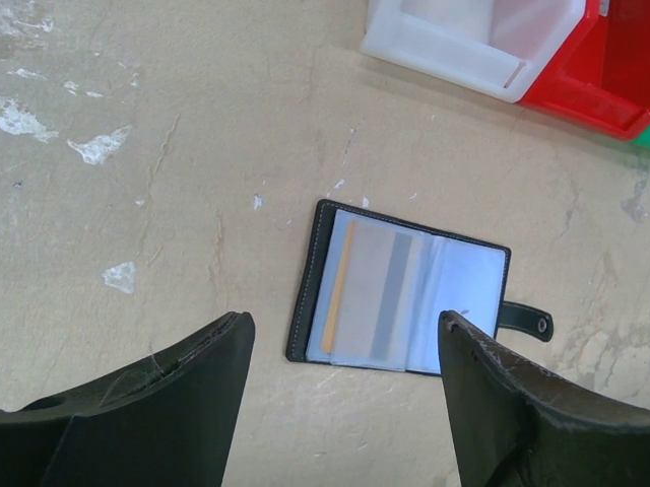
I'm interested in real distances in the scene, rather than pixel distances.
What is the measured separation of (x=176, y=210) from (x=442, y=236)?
0.564ft

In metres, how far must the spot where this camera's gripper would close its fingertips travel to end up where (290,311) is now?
0.13

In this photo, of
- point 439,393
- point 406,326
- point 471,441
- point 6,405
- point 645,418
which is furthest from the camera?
point 439,393

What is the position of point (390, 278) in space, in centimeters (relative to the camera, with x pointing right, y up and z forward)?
(4.4, -2.3, 28.7)

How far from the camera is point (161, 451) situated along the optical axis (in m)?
0.08

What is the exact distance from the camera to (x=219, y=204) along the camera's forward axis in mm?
263

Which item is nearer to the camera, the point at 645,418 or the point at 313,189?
the point at 645,418

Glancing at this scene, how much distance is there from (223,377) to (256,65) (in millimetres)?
207

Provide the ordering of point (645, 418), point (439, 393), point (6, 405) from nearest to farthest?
point (645, 418) → point (6, 405) → point (439, 393)

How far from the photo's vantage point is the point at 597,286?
14.24 inches

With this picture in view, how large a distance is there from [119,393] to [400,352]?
23.4 cm

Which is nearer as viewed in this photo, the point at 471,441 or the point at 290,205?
the point at 471,441

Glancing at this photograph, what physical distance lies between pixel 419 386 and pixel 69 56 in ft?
0.95

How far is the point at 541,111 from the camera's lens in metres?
0.31

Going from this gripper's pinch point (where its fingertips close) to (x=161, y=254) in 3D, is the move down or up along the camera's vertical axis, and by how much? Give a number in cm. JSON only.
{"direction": "up", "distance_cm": 2.0}

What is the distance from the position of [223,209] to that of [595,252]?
31.3 cm

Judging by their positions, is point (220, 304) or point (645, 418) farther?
point (220, 304)

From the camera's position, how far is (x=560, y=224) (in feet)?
1.14

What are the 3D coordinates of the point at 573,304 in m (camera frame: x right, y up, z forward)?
(0.213, -0.053, 0.353)

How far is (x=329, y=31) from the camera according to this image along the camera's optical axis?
0.28 metres

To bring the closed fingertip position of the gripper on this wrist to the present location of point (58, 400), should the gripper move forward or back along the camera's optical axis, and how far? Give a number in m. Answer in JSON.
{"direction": "back", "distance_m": 0.070}

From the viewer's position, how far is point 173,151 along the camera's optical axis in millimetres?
254

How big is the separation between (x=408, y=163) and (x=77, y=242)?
205 millimetres

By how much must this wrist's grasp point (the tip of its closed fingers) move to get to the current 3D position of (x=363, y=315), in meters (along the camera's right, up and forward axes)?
(0.019, -0.020, 0.133)

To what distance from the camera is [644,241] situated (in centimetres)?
38.1

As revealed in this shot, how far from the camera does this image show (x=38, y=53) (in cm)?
23.4

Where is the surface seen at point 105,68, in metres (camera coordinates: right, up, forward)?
(-0.116, 0.093, 0.243)
